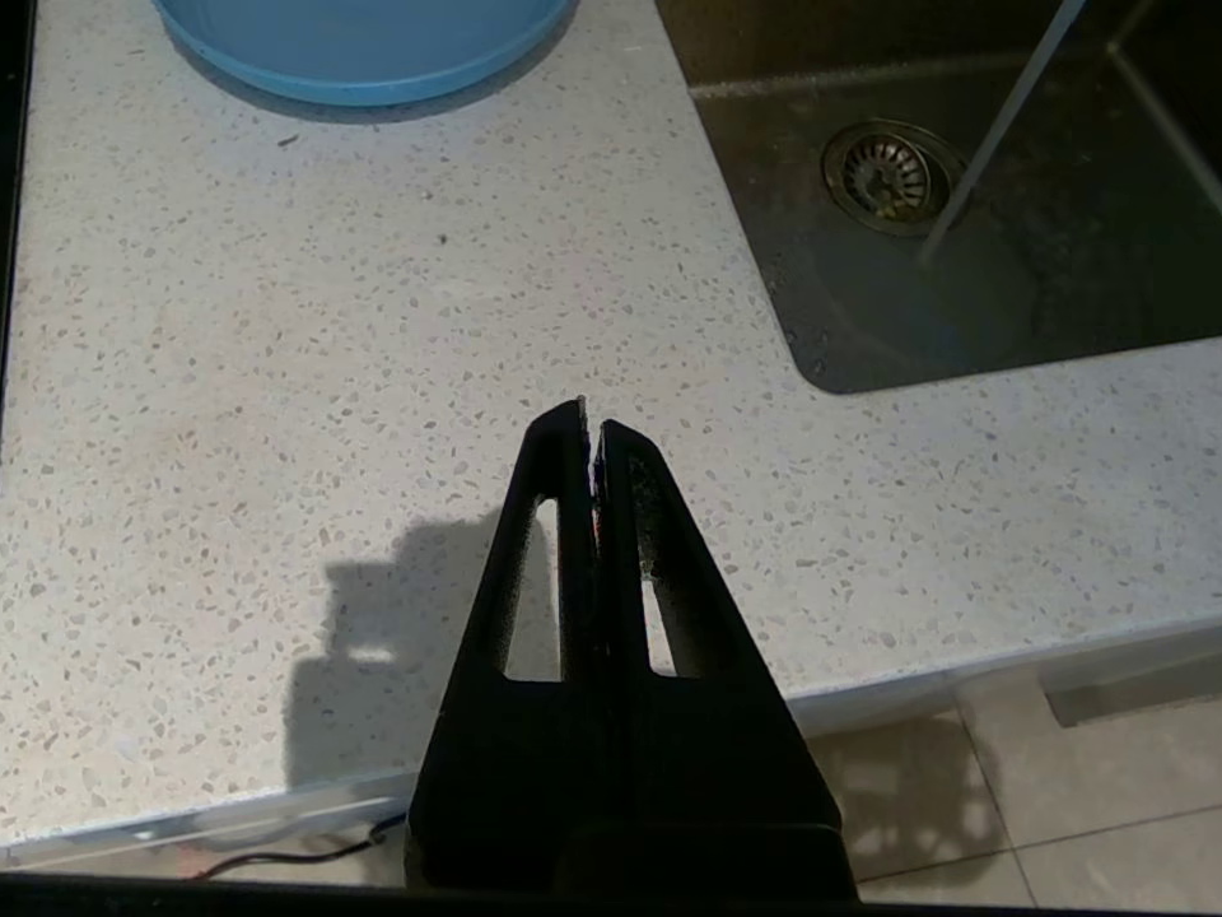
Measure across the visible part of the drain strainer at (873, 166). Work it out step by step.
True span: about 9.6 cm
Opposite edges: (829, 144), (946, 203)
Span in pixels = sqrt((946 - 829)^2 + (203 - 144)^2) = 131 px
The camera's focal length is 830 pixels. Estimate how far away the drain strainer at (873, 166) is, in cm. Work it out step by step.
Depth = focal length * true span / span in pixels = 830 * 9.6 / 131 = 60.8 cm
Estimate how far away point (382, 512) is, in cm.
27.0
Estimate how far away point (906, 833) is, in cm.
97.7
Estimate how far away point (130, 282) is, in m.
0.302
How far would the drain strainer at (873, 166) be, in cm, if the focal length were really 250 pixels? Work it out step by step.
Depth = focal length * true span / span in pixels = 250 * 9.6 / 131 = 18.3 cm
